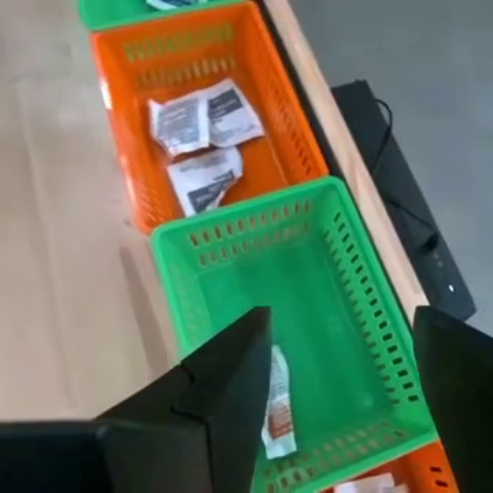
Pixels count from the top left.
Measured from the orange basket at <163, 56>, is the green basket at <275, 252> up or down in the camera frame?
Down
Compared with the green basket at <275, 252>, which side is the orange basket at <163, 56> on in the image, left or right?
Left
